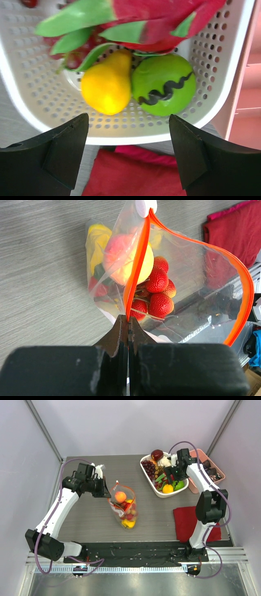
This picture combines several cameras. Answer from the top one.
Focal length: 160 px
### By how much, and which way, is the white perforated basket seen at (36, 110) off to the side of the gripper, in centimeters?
It's 10.7 centimeters left.

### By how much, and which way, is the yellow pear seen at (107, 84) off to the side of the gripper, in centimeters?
It's 2.4 centimeters left.

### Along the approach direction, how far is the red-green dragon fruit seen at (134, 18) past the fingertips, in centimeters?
It's 6.4 centimeters.

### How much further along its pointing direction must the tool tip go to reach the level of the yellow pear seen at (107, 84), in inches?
That'd be 1.8 inches.

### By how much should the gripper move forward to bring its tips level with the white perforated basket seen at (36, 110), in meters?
Still 0.024 meters.

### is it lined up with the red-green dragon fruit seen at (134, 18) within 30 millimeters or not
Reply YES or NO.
NO

